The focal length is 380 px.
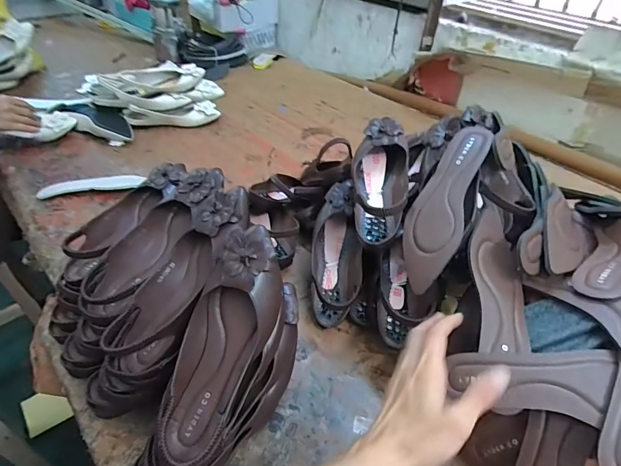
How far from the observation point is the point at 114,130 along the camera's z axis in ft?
3.74

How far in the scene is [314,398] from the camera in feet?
1.76

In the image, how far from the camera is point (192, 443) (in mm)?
396

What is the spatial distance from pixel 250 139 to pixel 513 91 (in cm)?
80.1

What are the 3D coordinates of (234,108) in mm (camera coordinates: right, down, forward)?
(-270, -439, 1334)

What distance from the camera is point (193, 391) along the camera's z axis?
41.9 centimetres

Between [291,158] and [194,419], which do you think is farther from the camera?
[291,158]

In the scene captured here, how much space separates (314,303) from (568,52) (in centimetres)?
97.9

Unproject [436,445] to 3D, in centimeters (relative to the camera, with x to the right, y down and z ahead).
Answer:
(10.5, 17.6, 31.7)

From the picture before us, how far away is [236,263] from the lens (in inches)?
15.83

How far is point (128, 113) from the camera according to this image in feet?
3.82

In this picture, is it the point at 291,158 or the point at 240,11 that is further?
the point at 240,11

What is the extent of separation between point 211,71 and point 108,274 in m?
1.39

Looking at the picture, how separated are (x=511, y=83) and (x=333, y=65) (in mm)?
810

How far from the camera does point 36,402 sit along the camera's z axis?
4.059 ft

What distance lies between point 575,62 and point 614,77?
0.322 ft

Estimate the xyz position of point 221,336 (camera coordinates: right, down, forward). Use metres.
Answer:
(-0.102, 0.117, 0.429)

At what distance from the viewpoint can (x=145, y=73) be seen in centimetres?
125.0

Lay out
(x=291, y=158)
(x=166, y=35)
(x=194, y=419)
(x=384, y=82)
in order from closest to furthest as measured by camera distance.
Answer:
(x=194, y=419) → (x=291, y=158) → (x=384, y=82) → (x=166, y=35)

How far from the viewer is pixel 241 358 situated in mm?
417

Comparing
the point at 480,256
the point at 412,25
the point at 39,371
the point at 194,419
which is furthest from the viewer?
the point at 412,25

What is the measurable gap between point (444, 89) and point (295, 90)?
1.835ft

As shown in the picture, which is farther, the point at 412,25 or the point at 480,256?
the point at 412,25
